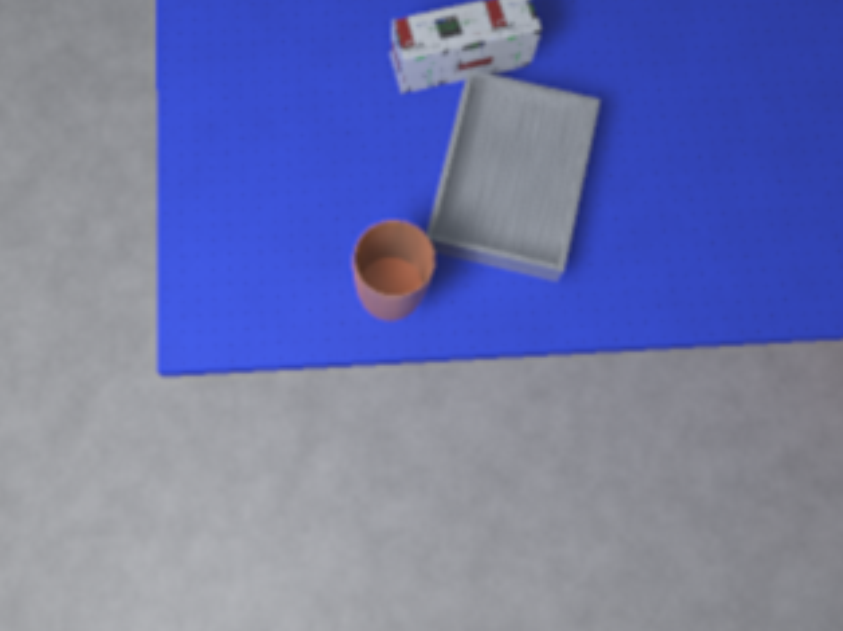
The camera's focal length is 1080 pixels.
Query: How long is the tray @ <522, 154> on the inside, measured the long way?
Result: Roughly 20 centimetres
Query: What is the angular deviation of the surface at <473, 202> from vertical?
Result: Roughly 90°
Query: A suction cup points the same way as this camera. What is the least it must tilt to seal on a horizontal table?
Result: Roughly 16°
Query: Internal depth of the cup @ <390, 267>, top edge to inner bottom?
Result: Roughly 10 centimetres
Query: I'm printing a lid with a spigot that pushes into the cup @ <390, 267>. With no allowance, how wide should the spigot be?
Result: Roughly 8 centimetres
